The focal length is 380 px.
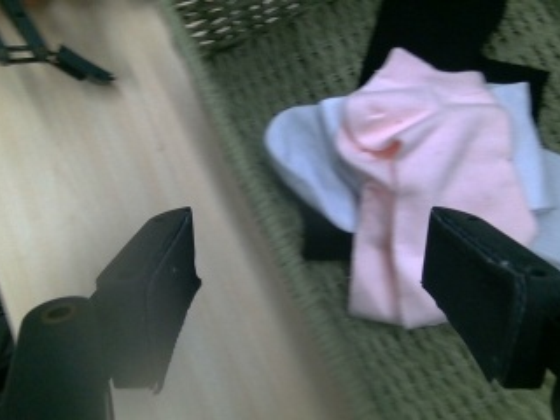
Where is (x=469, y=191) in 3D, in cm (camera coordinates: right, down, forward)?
(11.0, -1.1, 22.1)

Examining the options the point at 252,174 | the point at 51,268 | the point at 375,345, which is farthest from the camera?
the point at 51,268

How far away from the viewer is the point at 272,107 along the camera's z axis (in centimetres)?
26.9

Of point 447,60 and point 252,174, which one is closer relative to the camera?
point 252,174

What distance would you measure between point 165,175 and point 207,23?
0.349 ft

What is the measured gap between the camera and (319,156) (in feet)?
0.78

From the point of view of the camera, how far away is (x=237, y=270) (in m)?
0.26

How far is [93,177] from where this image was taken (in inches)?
10.96

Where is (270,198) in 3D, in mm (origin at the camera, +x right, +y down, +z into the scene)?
(-7, -8, 259)

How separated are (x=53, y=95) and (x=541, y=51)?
359 mm

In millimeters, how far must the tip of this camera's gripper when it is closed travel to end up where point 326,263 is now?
142

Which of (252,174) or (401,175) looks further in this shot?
(401,175)

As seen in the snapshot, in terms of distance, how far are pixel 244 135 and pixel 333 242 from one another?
0.10 m

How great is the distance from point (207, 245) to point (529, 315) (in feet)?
0.71

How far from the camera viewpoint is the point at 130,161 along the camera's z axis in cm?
27.8

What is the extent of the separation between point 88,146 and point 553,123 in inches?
12.96

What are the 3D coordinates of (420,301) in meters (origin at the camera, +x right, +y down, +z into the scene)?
(0.081, 0.053, 0.219)

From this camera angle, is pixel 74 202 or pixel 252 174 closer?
pixel 252 174

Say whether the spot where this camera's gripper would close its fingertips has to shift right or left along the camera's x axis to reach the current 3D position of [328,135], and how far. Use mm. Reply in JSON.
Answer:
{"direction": "right", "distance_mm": 21}

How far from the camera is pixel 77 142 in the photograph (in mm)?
283

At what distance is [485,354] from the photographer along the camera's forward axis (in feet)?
0.25

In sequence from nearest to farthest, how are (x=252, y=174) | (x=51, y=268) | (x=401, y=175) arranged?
(x=252, y=174) → (x=401, y=175) → (x=51, y=268)

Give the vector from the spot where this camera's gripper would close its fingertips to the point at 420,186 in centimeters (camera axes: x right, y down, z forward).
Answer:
(7.4, -2.2, 10.9)

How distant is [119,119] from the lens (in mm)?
283

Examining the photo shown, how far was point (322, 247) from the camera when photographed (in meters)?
0.25

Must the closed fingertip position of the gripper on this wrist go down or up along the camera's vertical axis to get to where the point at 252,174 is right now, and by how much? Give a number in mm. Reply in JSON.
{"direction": "up", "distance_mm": 22}

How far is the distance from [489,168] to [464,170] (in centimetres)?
1.4
